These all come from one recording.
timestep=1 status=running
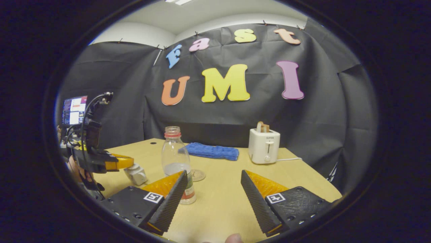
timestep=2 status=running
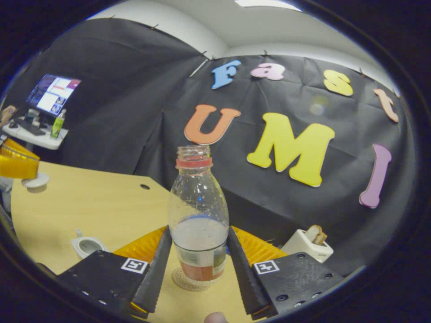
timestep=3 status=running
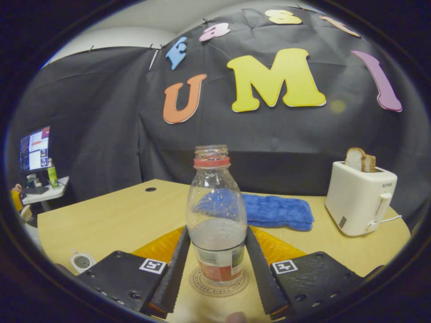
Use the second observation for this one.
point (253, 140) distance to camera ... 69.5 centimetres.
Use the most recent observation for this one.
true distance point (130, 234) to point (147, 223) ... 6.8 centimetres.
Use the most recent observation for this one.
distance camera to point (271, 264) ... 6.2 centimetres.
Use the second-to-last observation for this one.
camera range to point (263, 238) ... 53.6 centimetres.
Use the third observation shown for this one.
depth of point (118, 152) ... 87.2 centimetres.
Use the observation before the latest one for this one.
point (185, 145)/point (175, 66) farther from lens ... Point (175, 66).
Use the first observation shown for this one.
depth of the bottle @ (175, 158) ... 18.2 centimetres.
